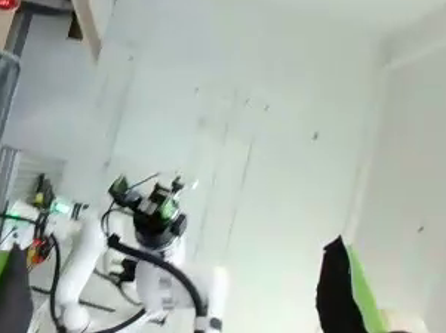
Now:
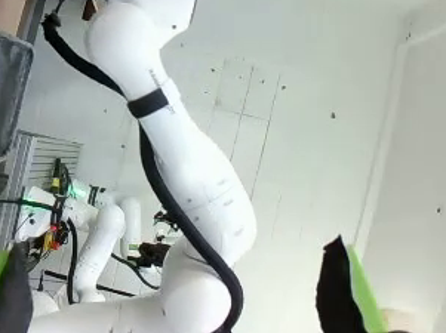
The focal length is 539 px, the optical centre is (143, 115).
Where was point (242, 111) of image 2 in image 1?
[225, 132]
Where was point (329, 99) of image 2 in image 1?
[310, 121]
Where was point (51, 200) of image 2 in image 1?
[34, 214]
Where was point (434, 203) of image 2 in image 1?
[417, 222]
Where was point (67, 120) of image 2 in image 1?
[51, 138]
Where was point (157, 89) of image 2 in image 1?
moved
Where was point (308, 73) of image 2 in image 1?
[291, 94]
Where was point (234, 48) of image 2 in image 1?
[218, 69]
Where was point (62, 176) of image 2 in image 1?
[46, 192]
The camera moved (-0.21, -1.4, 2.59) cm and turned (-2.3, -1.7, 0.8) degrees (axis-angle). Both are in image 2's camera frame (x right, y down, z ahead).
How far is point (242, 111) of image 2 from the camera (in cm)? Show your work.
Match in image 1: (225, 132)
Lens distortion: small
Corrected for the turn = (225, 132) rotated by (2.3, 1.7, -0.8) degrees = (241, 109)
Disparity in y = 109 - 111 = -2 px, too small to triangulate
Estimated depth ≈ 376.0 cm
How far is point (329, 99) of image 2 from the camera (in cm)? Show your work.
Match in image 1: (310, 121)
Lens distortion: too large to triangulate
Estimated depth ≈ 371.2 cm
